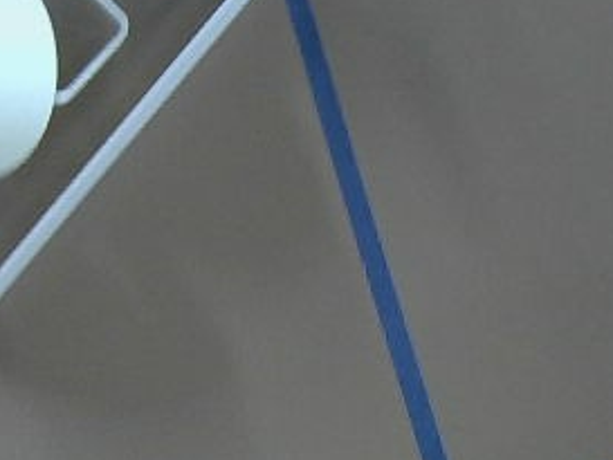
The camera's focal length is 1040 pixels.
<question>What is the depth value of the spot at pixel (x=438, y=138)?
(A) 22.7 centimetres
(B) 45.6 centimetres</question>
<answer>B</answer>
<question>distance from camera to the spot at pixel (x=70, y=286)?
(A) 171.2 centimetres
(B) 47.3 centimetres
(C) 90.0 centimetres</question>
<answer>B</answer>
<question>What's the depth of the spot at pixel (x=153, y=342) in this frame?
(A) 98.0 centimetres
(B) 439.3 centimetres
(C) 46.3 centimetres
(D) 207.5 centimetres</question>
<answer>C</answer>
